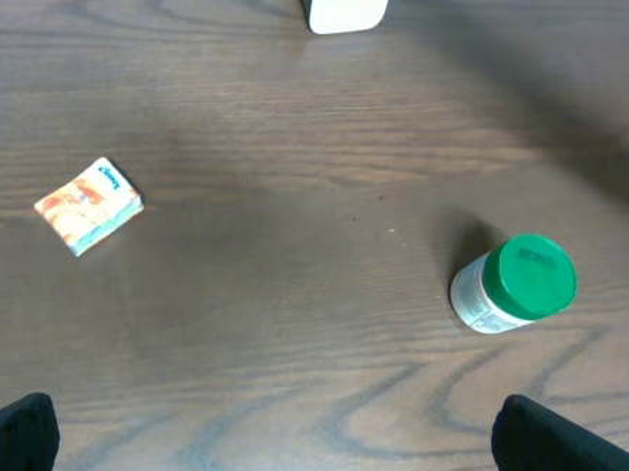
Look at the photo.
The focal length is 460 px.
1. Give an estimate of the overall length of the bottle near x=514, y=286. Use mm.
about 101 mm
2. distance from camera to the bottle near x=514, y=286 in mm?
about 352 mm
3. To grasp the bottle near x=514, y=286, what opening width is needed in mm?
about 61 mm
